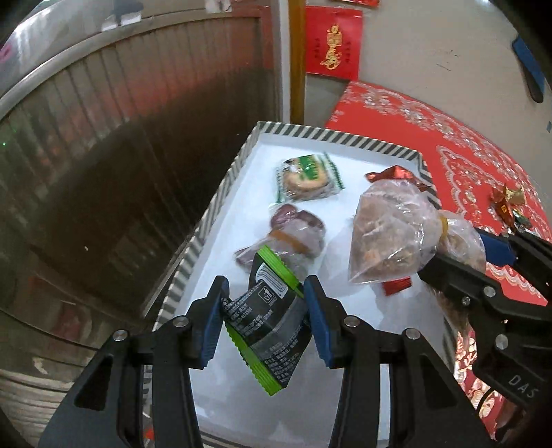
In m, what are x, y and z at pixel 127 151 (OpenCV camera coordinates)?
(-0.187, -0.101, 0.231)

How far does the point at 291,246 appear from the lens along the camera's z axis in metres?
0.149

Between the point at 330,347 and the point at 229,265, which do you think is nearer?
the point at 330,347

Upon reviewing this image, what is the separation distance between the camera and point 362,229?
95 mm

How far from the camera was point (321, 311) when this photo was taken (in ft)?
0.280

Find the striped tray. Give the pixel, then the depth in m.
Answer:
(220, 193), 0.187 m

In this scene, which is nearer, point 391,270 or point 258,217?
point 391,270

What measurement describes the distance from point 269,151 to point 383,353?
255 millimetres

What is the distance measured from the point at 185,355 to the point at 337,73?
747mm

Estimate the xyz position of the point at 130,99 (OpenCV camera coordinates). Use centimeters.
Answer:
(-17.5, -16.5, 19.7)

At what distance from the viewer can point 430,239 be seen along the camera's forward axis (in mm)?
76

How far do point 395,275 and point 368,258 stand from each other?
0.016m

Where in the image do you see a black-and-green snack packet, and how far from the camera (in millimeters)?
(267, 325), 88 millimeters

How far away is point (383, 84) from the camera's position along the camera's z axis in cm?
49.1

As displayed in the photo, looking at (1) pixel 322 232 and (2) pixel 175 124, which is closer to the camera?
(1) pixel 322 232

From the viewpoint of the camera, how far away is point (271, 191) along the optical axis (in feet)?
0.751

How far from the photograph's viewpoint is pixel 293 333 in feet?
0.309

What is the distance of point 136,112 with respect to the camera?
218mm
